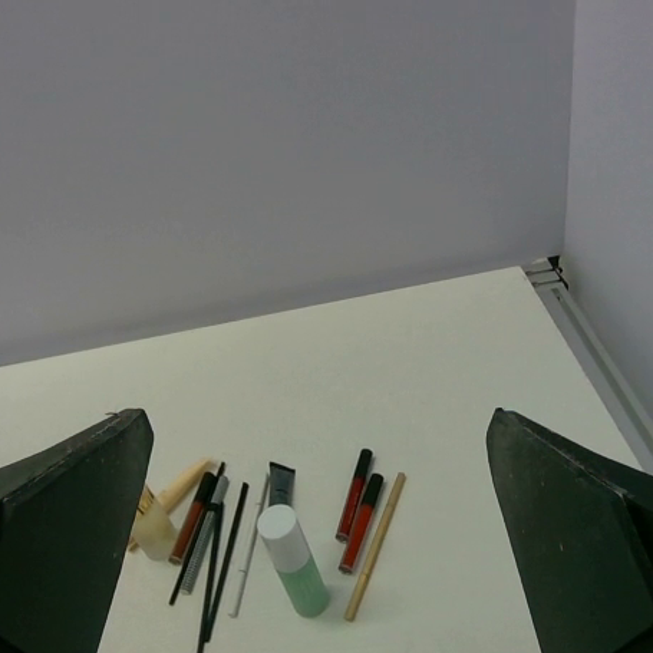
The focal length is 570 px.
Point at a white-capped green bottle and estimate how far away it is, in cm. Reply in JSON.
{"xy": [280, 530], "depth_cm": 40.3}
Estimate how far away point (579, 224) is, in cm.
73.7
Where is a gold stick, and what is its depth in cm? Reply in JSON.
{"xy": [401, 477], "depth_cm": 55.4}
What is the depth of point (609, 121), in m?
0.60
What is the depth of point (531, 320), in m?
0.69
